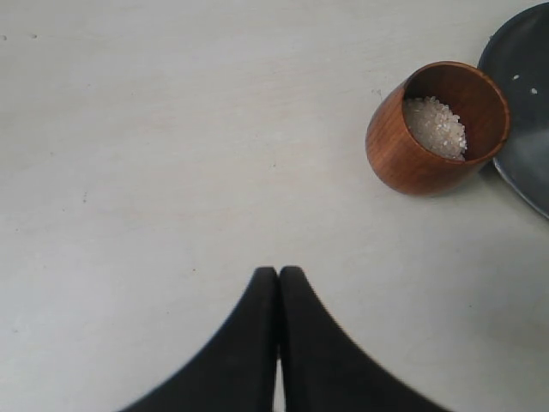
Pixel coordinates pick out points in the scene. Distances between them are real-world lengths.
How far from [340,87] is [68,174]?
21.2 cm

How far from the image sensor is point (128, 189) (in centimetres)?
29.8

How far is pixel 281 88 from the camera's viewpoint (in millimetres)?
331

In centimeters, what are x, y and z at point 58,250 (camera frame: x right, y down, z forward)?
(-14.3, 4.2, 28.3)

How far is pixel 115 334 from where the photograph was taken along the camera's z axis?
0.27m

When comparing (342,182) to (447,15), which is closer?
(342,182)

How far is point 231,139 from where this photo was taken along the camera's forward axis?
315mm

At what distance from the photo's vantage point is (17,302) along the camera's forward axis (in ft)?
0.89

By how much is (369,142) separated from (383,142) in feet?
0.08

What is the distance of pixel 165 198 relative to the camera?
11.76 inches

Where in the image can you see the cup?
[412,158]

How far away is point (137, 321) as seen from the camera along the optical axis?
0.28m

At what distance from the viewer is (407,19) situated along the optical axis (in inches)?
14.12

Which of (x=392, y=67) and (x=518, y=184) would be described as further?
(x=392, y=67)

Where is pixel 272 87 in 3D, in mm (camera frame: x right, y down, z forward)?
(-1, -77, 330)

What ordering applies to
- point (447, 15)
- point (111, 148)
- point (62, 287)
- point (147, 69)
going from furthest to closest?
point (447, 15) → point (147, 69) → point (111, 148) → point (62, 287)

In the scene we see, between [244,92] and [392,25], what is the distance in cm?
14.0

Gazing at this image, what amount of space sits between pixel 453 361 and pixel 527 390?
0.171 ft
